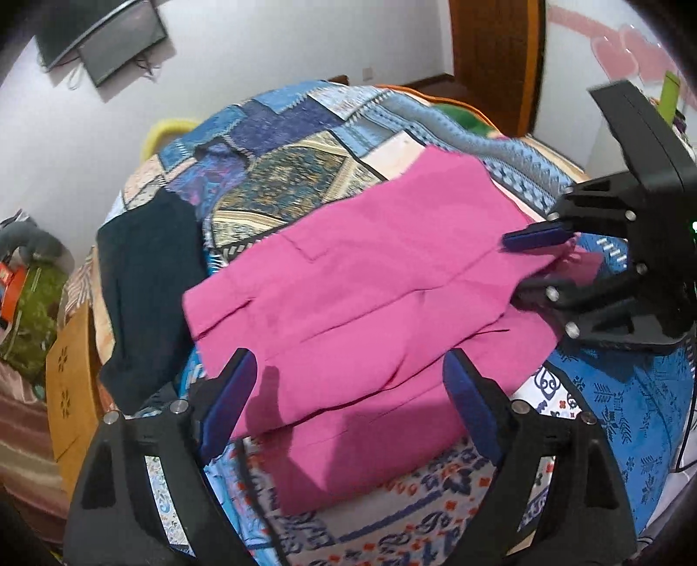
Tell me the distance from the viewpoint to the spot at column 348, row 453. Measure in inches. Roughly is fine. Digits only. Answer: 4
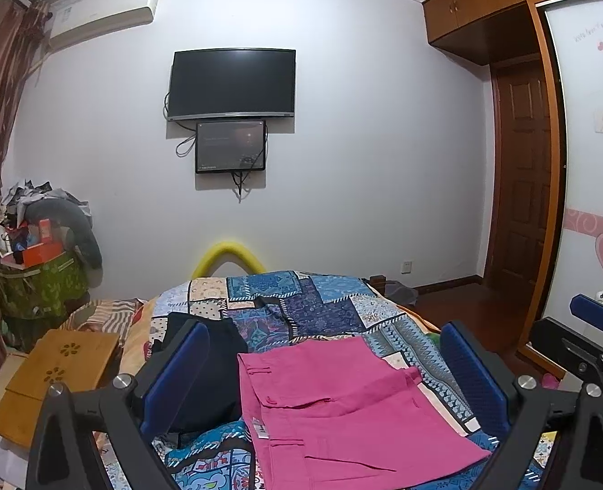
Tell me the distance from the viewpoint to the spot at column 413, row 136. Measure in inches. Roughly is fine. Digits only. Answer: 69
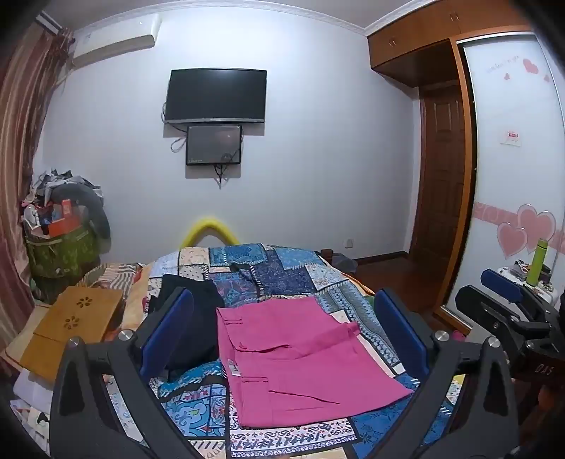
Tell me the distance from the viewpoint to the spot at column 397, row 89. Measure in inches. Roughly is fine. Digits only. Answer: 70
